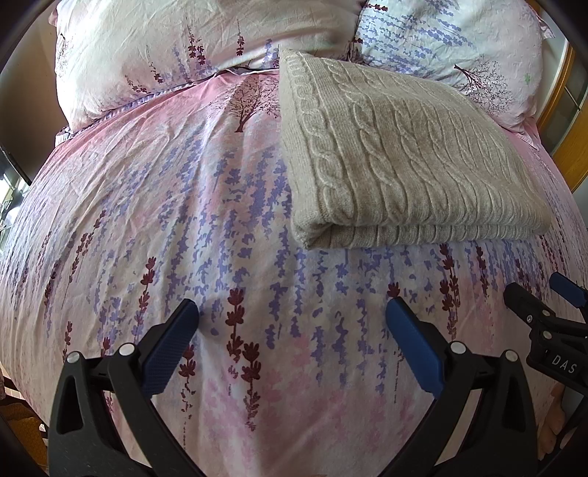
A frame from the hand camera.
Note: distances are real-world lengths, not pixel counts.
Measure the straight-line distance from pixel (258, 62) to pixel (202, 81). -> 72 mm
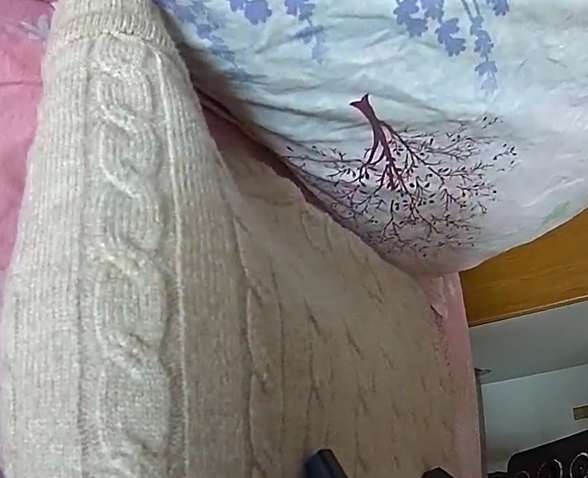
Measure the straight-line distance from pixel (137, 321) to pixel (40, 19). -> 127 mm
